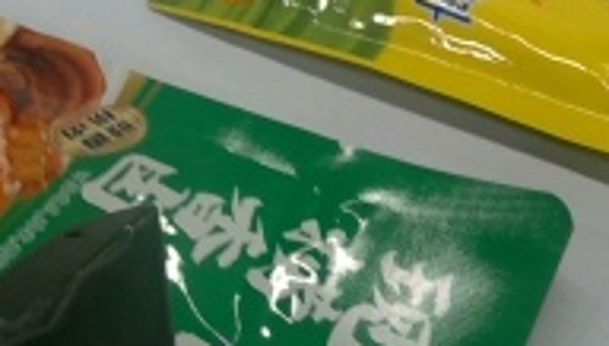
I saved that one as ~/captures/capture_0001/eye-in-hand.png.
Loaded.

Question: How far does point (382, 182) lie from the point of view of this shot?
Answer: approximately 17.6 cm

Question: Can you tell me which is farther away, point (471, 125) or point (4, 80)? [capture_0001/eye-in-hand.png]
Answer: point (4, 80)

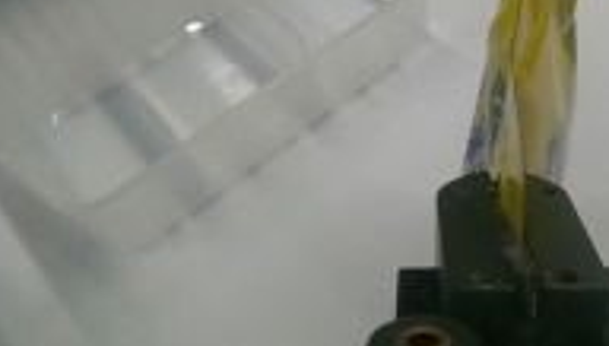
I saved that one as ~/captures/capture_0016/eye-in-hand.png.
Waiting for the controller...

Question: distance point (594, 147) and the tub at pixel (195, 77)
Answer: approximately 24.0 cm

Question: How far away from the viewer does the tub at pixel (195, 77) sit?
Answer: approximately 43.7 cm

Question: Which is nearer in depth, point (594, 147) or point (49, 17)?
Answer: point (594, 147)

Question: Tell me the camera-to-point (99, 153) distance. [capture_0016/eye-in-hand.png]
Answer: approximately 41.9 cm

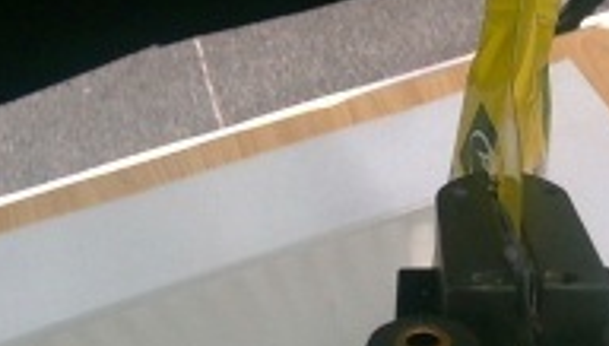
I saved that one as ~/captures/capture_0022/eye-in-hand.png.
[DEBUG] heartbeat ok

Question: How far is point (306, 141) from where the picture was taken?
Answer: approximately 43.6 cm

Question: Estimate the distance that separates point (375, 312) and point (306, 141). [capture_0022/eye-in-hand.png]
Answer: approximately 15.6 cm

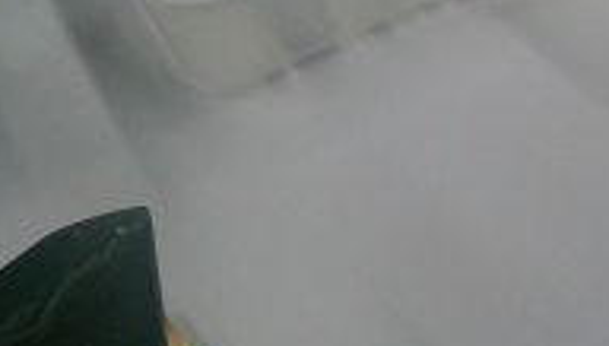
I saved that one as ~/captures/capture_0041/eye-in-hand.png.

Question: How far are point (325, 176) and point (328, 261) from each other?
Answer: approximately 3.6 cm

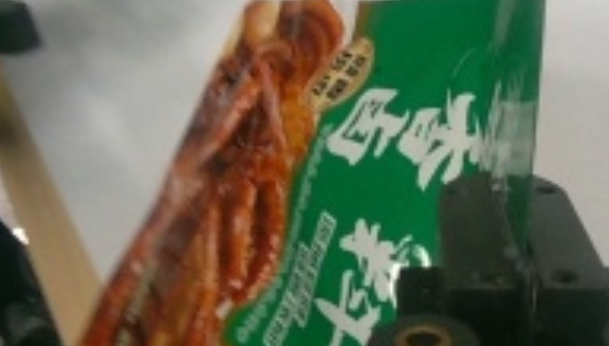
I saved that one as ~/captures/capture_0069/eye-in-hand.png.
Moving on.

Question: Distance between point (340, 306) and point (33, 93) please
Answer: approximately 23.8 cm

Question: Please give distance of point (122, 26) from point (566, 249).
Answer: approximately 31.9 cm

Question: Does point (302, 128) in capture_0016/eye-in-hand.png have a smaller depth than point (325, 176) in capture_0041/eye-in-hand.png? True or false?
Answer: false

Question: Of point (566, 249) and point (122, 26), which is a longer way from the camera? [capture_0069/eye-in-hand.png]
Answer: point (122, 26)

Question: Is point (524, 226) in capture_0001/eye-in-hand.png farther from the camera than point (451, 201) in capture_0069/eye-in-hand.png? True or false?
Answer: true

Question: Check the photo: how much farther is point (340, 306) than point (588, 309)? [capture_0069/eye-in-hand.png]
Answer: approximately 12.5 cm

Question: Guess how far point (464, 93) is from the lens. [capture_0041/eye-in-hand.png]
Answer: approximately 26.6 cm

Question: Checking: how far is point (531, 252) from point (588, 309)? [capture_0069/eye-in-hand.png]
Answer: approximately 1.2 cm

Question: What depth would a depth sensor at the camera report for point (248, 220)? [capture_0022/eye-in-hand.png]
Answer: approximately 40.5 cm

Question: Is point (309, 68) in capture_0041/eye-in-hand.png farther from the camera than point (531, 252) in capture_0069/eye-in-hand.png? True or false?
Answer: true

